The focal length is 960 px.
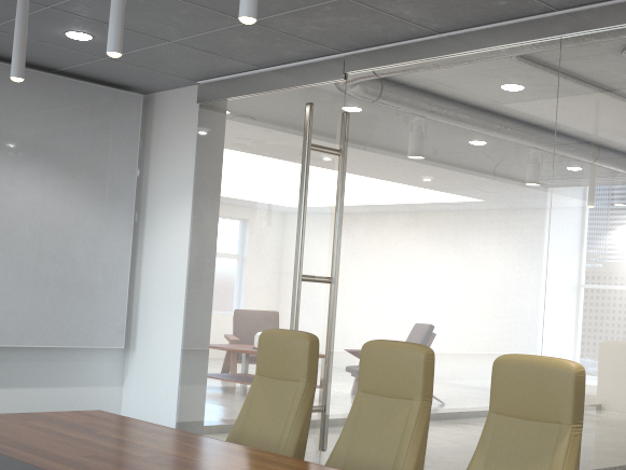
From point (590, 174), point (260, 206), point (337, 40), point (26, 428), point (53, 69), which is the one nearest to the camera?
point (26, 428)

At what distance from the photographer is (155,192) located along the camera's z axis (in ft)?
31.2

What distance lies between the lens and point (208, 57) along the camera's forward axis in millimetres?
8075

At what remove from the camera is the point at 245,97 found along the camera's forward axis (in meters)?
8.51

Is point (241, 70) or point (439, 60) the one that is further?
point (241, 70)

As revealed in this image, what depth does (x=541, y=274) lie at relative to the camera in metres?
5.95

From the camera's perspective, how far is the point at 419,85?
693cm

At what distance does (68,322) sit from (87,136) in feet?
5.72

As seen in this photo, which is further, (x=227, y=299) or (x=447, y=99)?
(x=227, y=299)

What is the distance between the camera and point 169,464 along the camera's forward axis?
377cm

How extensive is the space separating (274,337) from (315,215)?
2.68 meters

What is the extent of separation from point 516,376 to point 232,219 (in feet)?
16.1

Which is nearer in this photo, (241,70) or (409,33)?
(409,33)

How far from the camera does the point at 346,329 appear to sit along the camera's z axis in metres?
7.26

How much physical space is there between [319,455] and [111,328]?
2.91 metres

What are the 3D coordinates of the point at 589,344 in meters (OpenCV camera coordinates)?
(1.67, 0.66, 5.63)

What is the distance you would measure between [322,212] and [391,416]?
134 inches

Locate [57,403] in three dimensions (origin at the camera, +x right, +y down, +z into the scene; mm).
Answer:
(-2391, 1591, 9186)

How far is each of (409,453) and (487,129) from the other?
113 inches

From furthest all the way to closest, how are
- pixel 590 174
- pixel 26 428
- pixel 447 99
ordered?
pixel 447 99 > pixel 590 174 > pixel 26 428

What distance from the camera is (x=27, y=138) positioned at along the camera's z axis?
8810 millimetres

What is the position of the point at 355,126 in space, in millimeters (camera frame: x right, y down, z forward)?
(327, -832, 7403)

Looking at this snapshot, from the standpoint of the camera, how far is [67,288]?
9.04 meters
